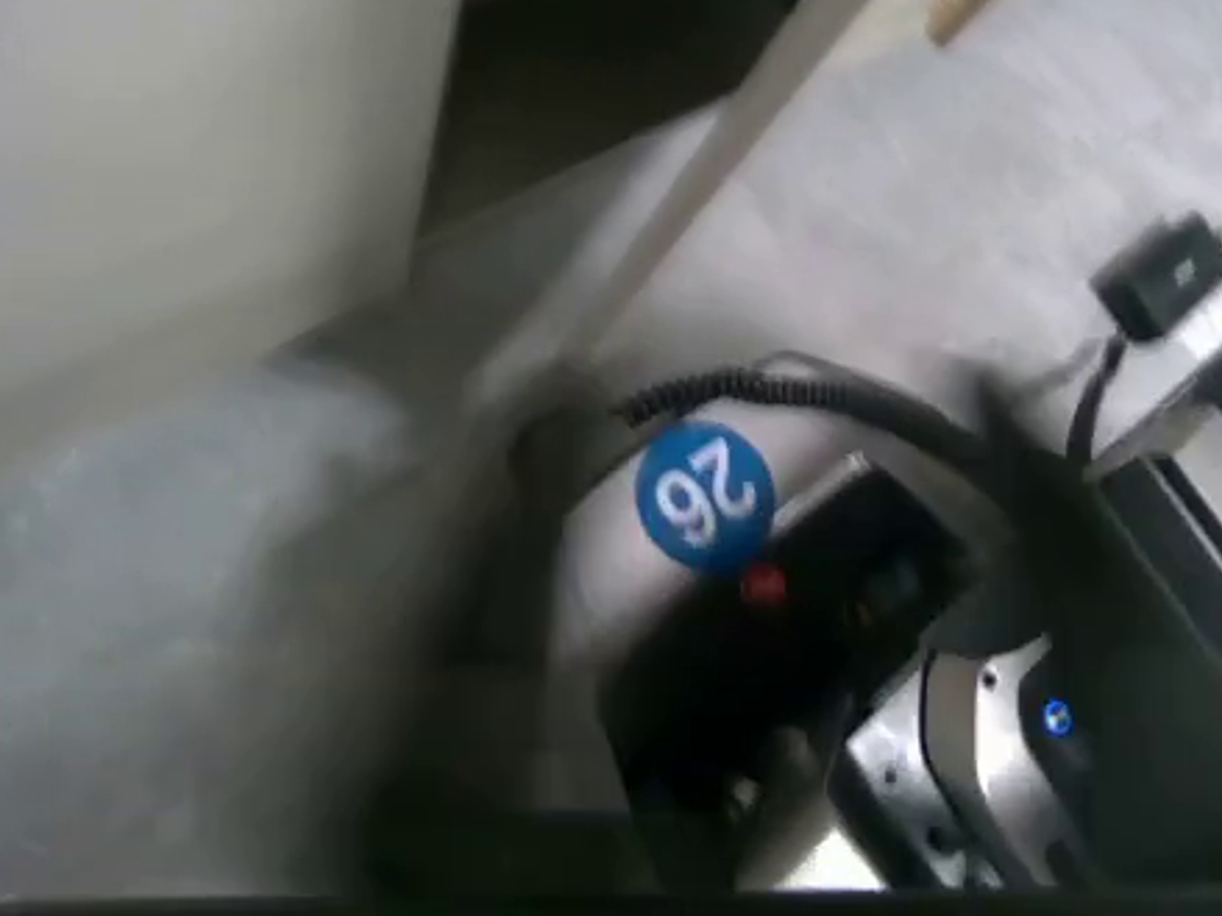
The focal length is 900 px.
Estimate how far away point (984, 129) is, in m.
1.117
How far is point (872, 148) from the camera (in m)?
1.026
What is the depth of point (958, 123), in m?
1.097
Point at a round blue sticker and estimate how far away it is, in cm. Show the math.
Pixel: (708, 502)
Edges: (653, 443), (759, 549)
Size in the image = √((759 − 653)² + (549 − 443)²) = 150 px
Real size ≈ 9.8 cm
Distance from the camera = focal length × real size ÷ size in the image = 900 × 9.8 ÷ 150 = 58.8 cm
